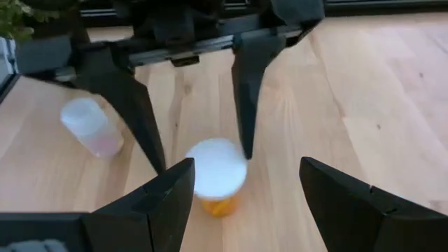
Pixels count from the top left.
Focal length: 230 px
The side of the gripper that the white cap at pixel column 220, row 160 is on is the left.
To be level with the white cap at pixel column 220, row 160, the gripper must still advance 0.044 metres.
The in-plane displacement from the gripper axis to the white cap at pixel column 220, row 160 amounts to 0.014 metres to the left and 0.021 metres down.
